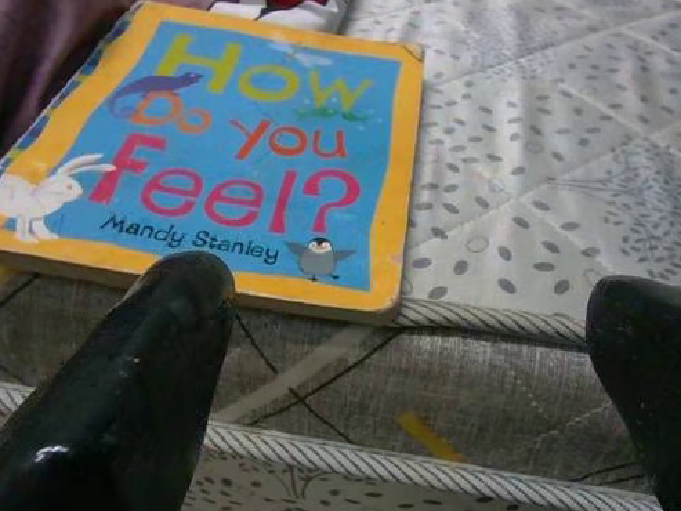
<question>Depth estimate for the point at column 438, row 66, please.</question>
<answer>348 millimeters</answer>
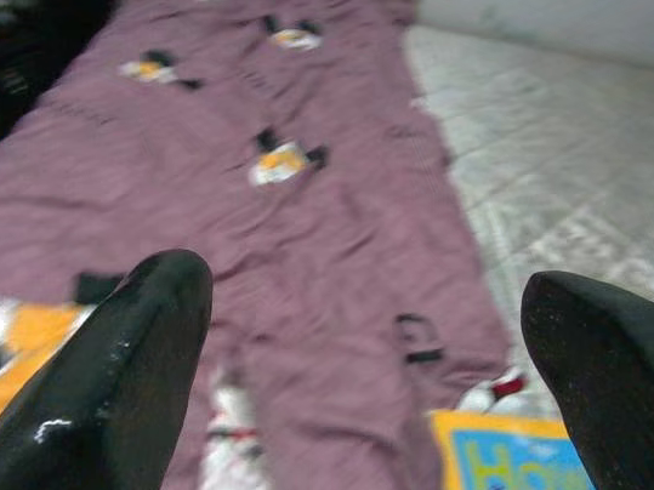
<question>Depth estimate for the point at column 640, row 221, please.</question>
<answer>750 millimeters</answer>
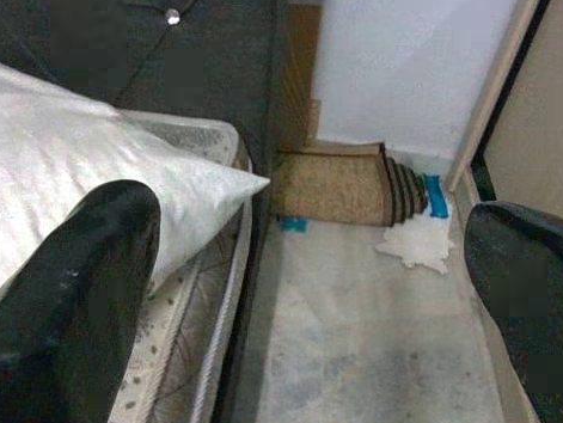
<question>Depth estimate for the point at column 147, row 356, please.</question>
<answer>455 millimeters</answer>
